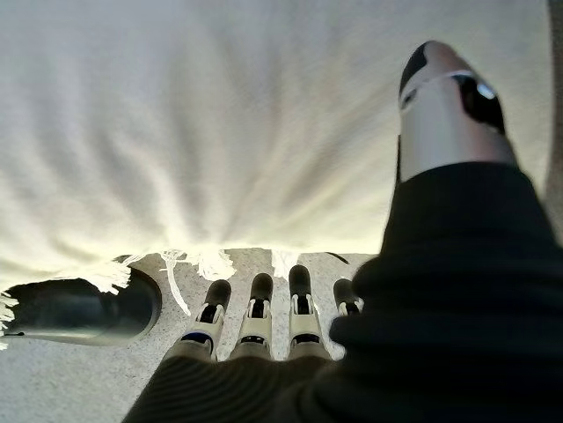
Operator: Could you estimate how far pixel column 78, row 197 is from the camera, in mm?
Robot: 194mm
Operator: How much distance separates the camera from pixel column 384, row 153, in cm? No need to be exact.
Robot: 21cm
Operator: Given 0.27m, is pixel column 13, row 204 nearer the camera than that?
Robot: yes
